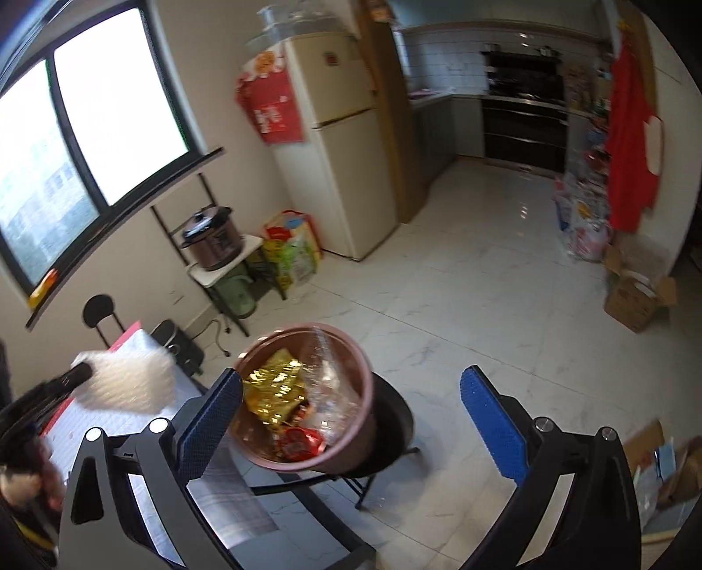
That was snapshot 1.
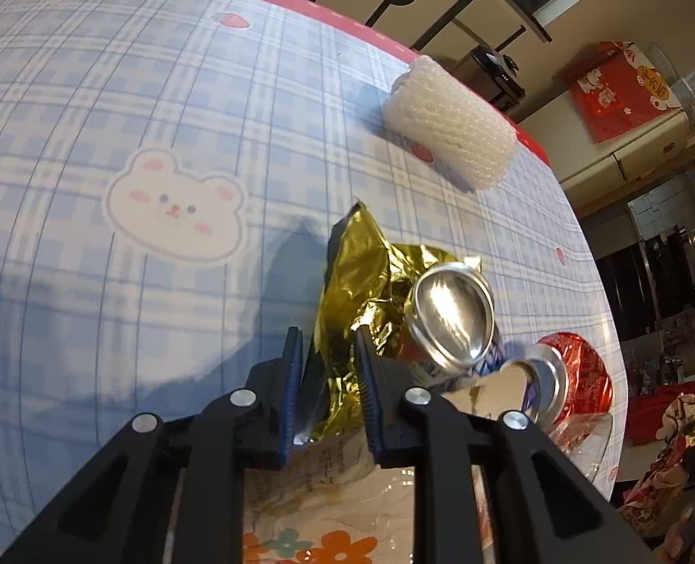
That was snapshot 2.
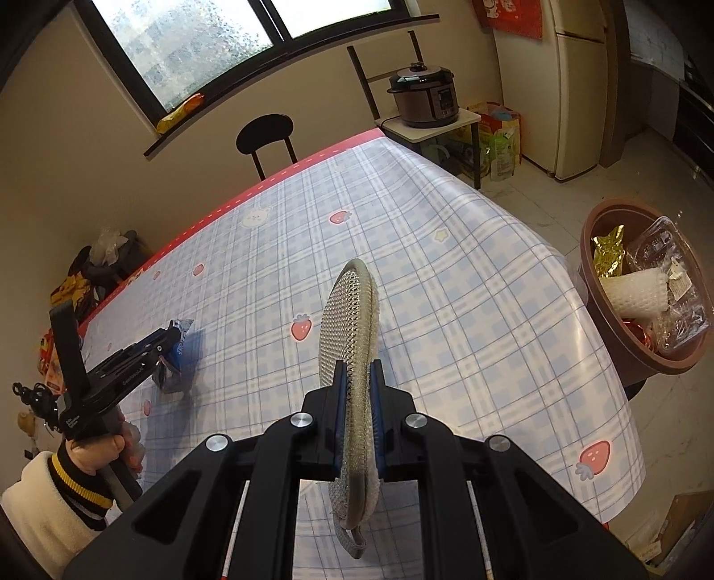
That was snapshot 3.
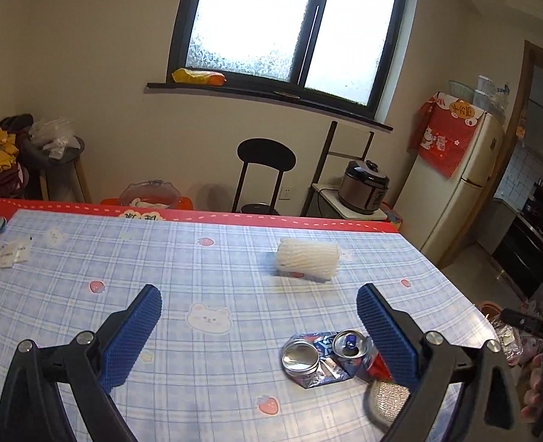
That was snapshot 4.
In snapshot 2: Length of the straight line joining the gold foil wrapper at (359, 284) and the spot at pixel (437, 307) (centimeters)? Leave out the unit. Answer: 3.9
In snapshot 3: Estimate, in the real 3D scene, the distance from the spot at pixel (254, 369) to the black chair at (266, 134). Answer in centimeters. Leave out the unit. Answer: 86.9
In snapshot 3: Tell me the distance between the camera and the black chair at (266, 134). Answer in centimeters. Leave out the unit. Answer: 81.1
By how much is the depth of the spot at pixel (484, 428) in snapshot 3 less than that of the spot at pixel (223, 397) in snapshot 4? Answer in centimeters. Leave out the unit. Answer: 6.9
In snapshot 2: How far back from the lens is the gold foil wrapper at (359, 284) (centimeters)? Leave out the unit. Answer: 12.2
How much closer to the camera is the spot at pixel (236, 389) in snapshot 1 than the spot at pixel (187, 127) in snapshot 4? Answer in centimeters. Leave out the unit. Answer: 98.1
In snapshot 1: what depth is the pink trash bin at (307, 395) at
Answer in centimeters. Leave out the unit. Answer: 43.8
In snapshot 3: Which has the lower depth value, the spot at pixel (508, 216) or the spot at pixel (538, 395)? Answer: spot at pixel (538, 395)
